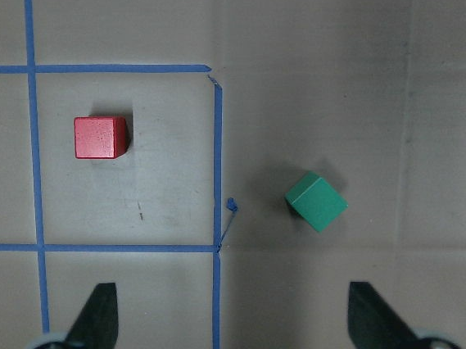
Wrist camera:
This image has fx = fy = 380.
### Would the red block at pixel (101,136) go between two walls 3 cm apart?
No

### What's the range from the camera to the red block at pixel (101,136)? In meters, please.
Roughly 0.444 m

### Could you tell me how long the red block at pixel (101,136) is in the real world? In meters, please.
Roughly 0.067 m

